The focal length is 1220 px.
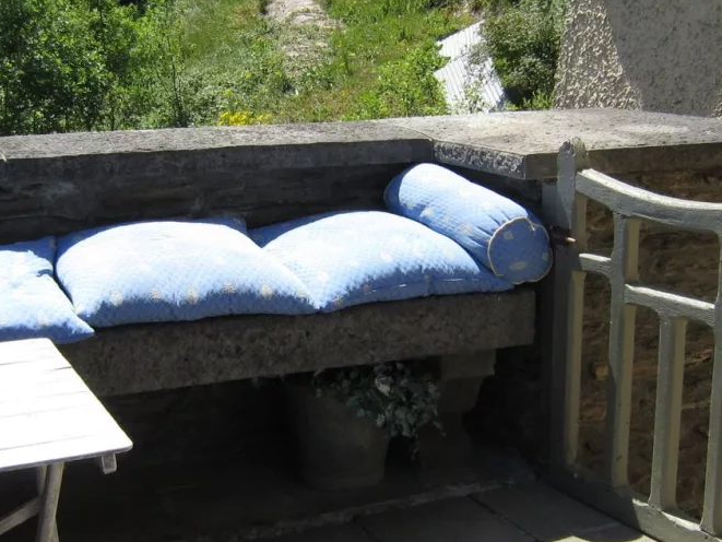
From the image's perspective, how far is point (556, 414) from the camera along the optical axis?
163 inches

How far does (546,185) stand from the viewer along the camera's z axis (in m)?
4.03

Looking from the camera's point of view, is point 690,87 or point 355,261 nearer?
point 355,261

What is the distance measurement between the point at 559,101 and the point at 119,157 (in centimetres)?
437

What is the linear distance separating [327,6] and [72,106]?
7821 millimetres

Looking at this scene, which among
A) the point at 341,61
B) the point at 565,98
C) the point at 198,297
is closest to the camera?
the point at 198,297

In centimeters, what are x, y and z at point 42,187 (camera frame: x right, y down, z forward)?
(-105, -27, 394)

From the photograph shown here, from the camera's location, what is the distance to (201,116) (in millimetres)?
13378

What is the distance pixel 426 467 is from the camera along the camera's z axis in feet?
14.1

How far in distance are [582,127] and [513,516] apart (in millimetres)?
1455

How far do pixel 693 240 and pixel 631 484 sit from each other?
2.88ft

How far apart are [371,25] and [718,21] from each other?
10.9 metres

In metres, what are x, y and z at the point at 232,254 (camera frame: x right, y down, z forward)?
(-0.39, -0.05, 3.67)

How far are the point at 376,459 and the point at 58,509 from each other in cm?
106

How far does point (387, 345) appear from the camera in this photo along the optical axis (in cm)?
383

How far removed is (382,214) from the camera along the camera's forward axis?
420 centimetres

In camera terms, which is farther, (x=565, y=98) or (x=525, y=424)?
(x=565, y=98)

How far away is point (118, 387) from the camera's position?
3.44 meters

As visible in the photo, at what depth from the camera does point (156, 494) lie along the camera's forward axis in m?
4.03

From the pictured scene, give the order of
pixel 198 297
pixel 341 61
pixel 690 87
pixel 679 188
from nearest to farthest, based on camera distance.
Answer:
1. pixel 198 297
2. pixel 679 188
3. pixel 690 87
4. pixel 341 61

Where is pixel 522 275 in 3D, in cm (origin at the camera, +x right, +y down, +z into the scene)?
(52, 1, 397)

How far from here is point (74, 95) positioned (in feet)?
37.3
